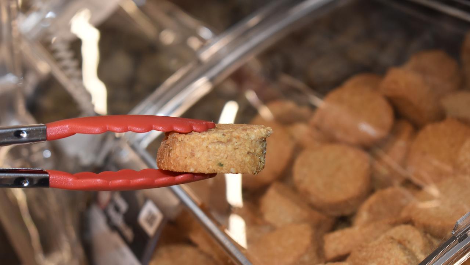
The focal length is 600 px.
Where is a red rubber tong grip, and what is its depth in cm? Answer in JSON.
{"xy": [124, 125], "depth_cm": 31.1}
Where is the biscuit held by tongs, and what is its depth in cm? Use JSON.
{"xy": [216, 149], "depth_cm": 32.4}
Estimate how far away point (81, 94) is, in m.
0.480
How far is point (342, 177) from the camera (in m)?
0.408
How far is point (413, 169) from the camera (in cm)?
40.6
